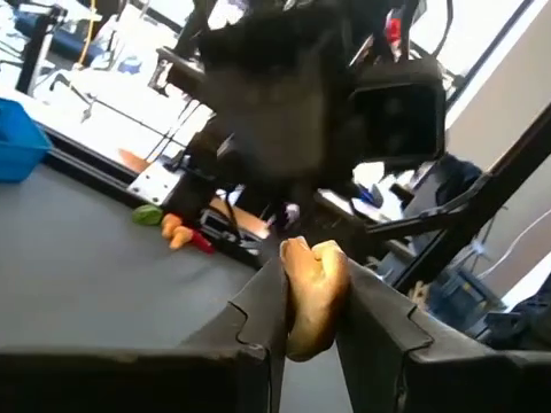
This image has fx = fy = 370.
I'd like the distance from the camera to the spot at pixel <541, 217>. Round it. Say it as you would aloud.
Two hundred sixty-six centimetres.

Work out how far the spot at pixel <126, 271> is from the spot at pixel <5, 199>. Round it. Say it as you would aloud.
Fifteen centimetres.

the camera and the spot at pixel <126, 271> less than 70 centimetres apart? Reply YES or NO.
YES.

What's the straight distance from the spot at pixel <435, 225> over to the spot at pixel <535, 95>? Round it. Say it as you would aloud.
Two hundred seventy-three centimetres.

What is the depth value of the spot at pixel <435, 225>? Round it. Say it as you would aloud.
Fifty-five centimetres.

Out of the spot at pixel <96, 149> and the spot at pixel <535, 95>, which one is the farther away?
The spot at pixel <535, 95>.

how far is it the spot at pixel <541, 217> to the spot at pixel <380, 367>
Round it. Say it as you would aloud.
Three hundred twenty-one centimetres.

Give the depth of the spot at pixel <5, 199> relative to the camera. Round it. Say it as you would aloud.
Thirty-nine centimetres.

